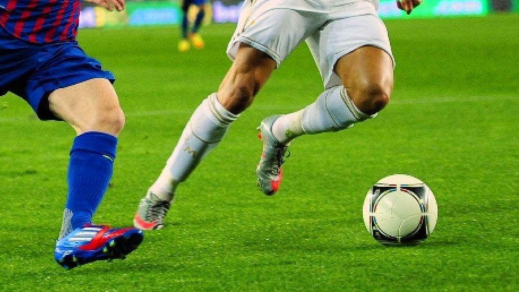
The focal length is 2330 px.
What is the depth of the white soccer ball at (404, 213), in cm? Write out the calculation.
Edges: (362, 209), (437, 209)
Physical size ~ 28.6 cm
Size in the image = 437 - 362 = 75 px
Distance from the camera = focal length * physical size / size in the image = 2330 * 28.6 / 75 = 888.5 cm
